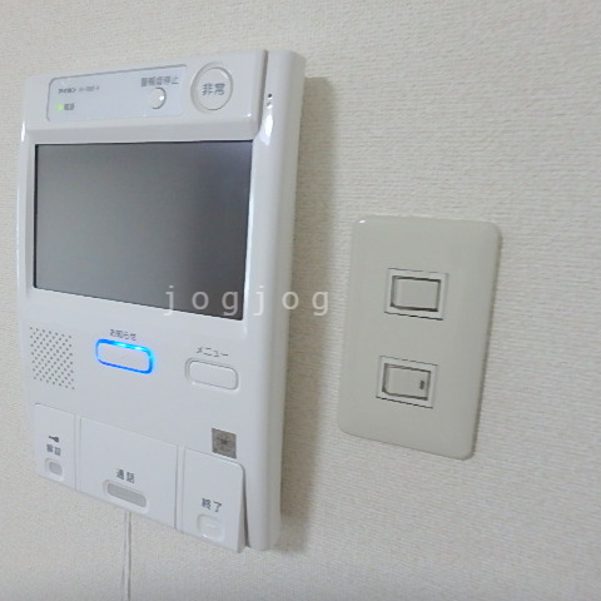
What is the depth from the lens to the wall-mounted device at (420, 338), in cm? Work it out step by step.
Edges: (430, 218), (402, 447)
True span parallel to the image plane ≈ 11.8 cm
Span in the image = √((430 - 402)² + (447 - 218)²) = 231 px
Focal length ≈ 490 px
Depth = focal length × true span / span in the image = 490 × 11.8 / 231 = 25.0 cm
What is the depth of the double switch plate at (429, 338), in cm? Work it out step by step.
Edges: (431, 217), (405, 448)
True span parallel to the image plane ≈ 11.8 cm
Span in the image = √((431 - 405)² + (448 - 217)²) = 232 px
Depth = focal length × true span / span in the image = 490 × 11.8 / 232 = 24.9 cm
